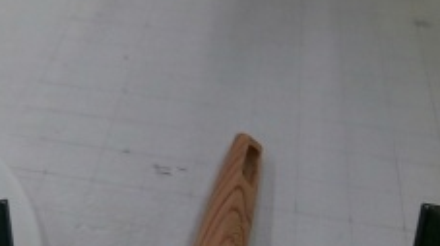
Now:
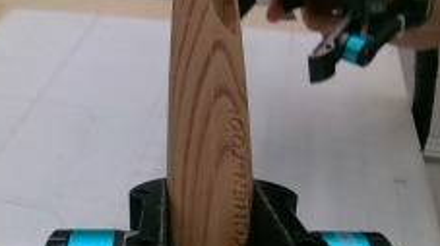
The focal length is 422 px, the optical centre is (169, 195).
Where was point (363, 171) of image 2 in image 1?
[374, 13]
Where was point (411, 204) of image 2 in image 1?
[438, 50]
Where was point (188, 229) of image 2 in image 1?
moved
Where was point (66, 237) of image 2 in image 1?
on the gripper
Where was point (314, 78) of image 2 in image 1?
moved
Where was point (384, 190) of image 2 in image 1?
[402, 35]
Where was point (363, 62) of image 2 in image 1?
moved
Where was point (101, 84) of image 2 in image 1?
out of view
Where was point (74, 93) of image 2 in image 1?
out of view
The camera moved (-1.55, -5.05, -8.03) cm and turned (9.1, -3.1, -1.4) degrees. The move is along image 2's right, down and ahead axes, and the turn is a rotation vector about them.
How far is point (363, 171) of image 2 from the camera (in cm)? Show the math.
Same point in image 1: (374, 13)
Lens distortion: small
Corrected for the turn = (374, 13) rotated by (-9.1, 3.1, 1.4) degrees = (395, 89)
Shift in y = 89 - 171 = -82 px
Pixels from centre = 89 - 195 = -106 px
Depth = (focal length · move down - pixels from centre · move ahead) / shift = (422 · (-5.05) - (-106) · (-8.03)) / (-82) = (-2131.1 - 851.18) / (-82) = -2982.28 / (-82) = 36.4 cm
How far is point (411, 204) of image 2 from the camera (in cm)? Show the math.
Same point in image 1: (438, 50)
Lens distortion: small
Corrected for the turn = (438, 50) rotated by (-9.1, 3.1, 1.4) degrees = (462, 125)
Shift in y = 125 - 204 = -79 px
Pixels from centre = 125 - 195 = -70 px
Depth = (focal length · move down - pixels from centre · move ahead) / shift = (422 · (-5.05) - (-70) · (-8.03)) / (-79) = (-2131.1 - 562.1) / (-79) = -2693.2 / (-79) = 34.1 cm
